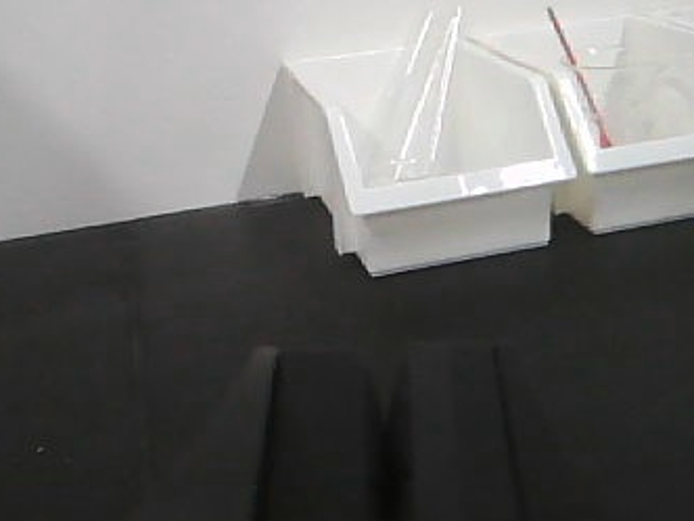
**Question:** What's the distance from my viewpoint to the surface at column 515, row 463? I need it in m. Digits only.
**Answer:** 0.095

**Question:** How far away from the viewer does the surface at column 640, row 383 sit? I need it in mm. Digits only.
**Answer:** 519

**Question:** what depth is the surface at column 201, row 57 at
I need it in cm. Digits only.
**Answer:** 80.9

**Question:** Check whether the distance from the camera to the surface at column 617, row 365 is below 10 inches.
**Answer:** Nope

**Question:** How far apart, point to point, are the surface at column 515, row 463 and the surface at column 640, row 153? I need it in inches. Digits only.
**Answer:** 24.0

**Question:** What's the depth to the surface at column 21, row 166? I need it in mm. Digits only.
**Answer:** 809

